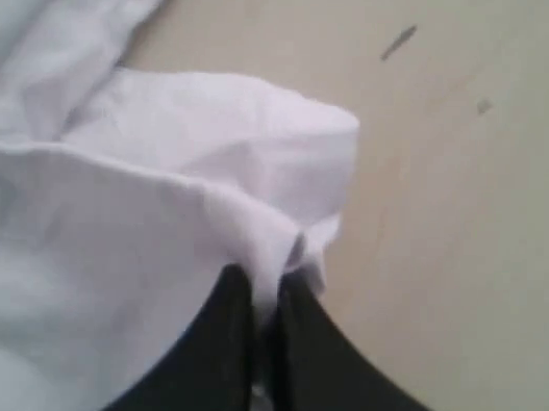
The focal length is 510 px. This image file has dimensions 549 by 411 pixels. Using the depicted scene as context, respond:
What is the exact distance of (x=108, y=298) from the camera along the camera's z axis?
15.4cm

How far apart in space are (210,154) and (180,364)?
7.6cm

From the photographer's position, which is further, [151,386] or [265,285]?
[265,285]

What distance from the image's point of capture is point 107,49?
0.493ft

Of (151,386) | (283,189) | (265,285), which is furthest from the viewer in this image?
(283,189)

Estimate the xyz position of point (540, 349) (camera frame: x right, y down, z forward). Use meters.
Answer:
(0.085, 0.046, 0.173)

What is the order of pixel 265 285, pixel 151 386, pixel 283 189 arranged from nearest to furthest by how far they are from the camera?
pixel 151 386
pixel 265 285
pixel 283 189

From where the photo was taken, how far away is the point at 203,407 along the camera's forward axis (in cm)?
6.6

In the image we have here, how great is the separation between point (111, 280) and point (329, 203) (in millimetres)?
69

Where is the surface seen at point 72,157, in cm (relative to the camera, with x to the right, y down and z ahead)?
(-5.7, -1.4, 14.4)

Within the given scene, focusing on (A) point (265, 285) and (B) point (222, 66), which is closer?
(A) point (265, 285)

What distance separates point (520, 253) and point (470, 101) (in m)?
0.051

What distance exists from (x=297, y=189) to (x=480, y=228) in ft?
0.200

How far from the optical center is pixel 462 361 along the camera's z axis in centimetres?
17.7

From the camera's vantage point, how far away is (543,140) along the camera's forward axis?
15.6 centimetres

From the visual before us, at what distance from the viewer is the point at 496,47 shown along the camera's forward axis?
0.488 feet

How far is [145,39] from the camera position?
152 mm

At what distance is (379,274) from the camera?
17.0cm

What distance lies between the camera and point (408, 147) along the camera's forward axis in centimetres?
15.8

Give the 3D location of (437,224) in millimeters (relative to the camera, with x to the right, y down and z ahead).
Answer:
(51, 6, 165)

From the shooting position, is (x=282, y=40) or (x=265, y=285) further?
(x=282, y=40)

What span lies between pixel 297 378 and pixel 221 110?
0.092m

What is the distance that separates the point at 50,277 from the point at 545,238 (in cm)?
15.1
